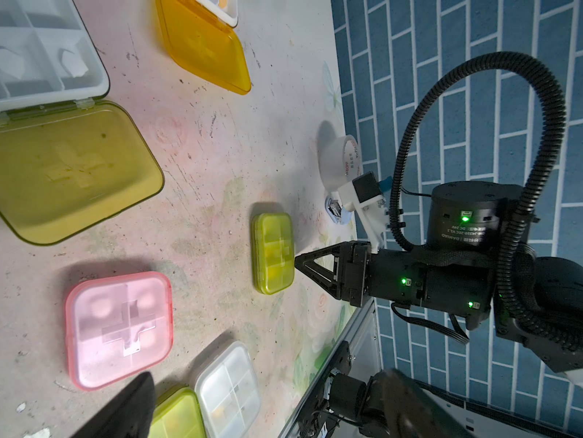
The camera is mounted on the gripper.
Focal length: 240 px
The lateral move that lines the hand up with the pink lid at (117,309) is 11.0 centimeters left.
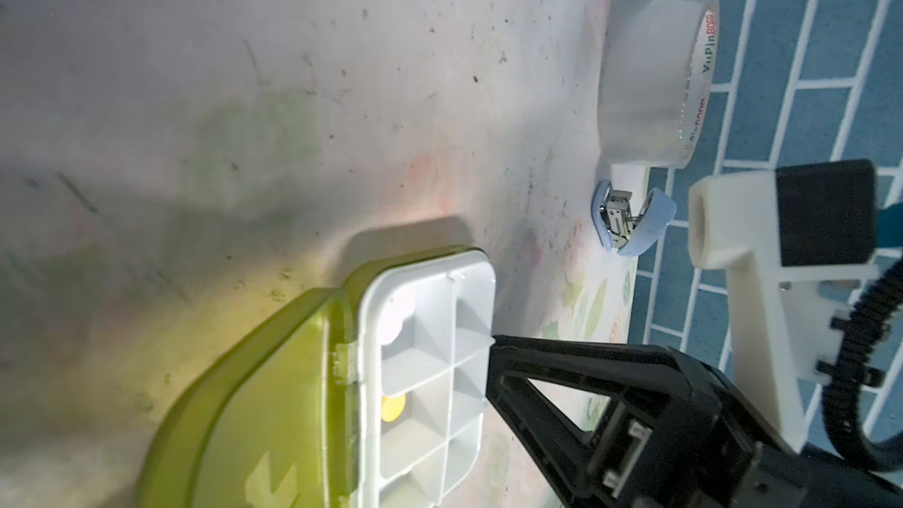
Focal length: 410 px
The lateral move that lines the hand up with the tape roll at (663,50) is 12.3 centimeters right.
